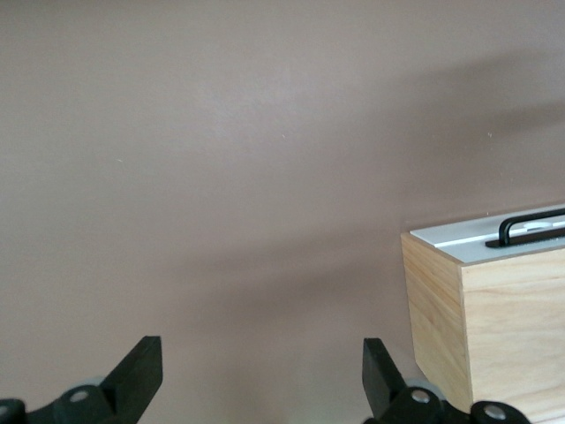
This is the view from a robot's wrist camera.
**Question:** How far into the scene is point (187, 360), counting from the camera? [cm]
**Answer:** 62.6

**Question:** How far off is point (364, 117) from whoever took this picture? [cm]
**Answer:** 57.0

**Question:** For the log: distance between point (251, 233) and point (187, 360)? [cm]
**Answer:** 26.7

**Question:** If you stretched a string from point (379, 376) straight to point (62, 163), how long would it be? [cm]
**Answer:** 61.5

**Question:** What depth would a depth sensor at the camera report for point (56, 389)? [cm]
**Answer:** 62.4

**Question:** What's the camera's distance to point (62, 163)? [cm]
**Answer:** 56.2

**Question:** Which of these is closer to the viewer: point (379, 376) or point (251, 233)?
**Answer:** point (379, 376)

